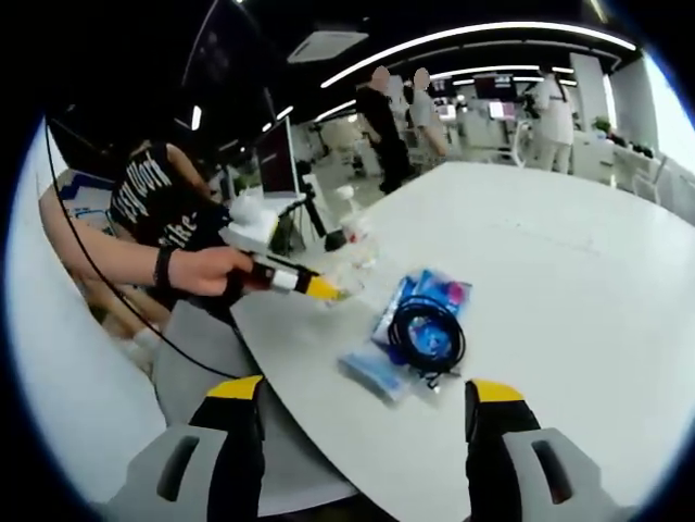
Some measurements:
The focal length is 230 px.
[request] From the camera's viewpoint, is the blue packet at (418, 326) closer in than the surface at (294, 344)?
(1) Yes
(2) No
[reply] 1
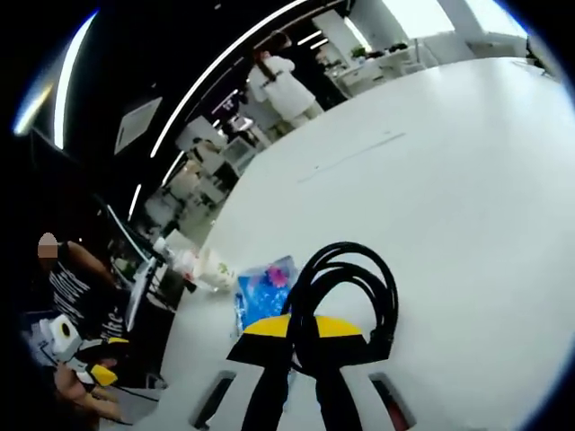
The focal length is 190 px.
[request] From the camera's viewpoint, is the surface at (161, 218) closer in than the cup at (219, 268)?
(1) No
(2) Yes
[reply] 1
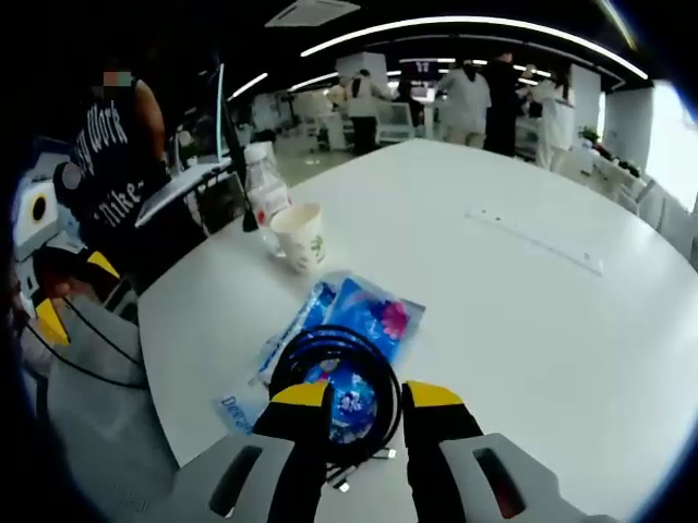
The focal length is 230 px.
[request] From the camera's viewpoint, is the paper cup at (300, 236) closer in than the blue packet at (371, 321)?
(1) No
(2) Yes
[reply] 1
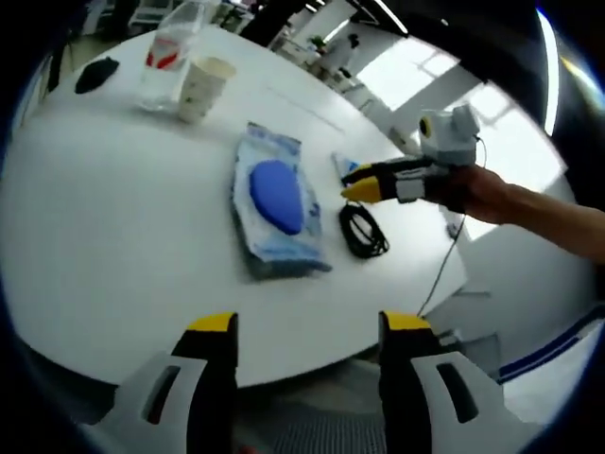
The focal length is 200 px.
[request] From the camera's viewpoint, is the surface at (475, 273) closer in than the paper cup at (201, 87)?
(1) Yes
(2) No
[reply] 2
